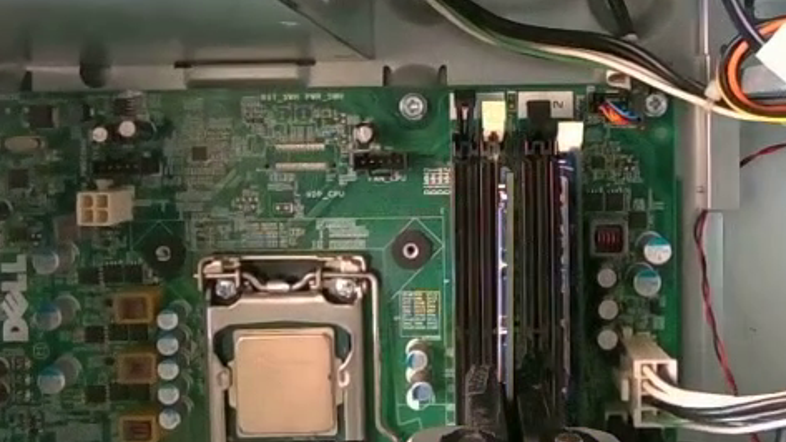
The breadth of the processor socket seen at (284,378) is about 3 cm.
